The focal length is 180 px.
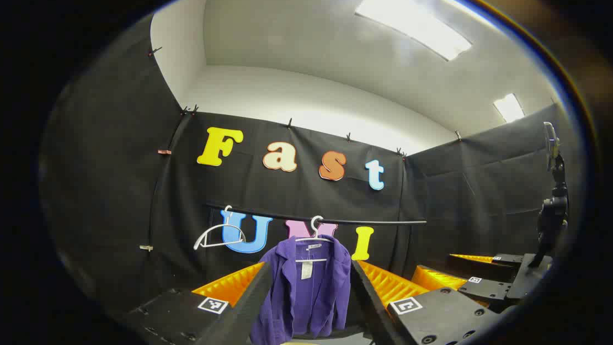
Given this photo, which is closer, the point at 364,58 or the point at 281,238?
the point at 281,238

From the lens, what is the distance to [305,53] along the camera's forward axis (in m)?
1.707

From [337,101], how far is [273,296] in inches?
86.77

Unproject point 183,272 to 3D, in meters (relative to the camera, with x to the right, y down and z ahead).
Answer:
(-0.865, 0.760, 0.803)

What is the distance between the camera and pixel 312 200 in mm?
1180

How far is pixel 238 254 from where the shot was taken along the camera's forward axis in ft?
3.101

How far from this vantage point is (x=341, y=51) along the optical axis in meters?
1.580

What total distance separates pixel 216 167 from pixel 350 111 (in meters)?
1.642

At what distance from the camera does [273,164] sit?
1.202 metres

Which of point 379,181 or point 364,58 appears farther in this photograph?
point 364,58

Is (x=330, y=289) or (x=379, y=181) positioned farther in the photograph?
(x=379, y=181)

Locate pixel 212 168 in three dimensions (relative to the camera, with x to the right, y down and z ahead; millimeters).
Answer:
(-644, -42, 1093)

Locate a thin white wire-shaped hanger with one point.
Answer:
(315, 238)

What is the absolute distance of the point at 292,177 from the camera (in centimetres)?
120.2

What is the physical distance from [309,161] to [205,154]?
0.761 meters

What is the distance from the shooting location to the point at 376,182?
1328 mm

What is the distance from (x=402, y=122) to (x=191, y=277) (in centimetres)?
293.2

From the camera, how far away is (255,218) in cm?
104.4
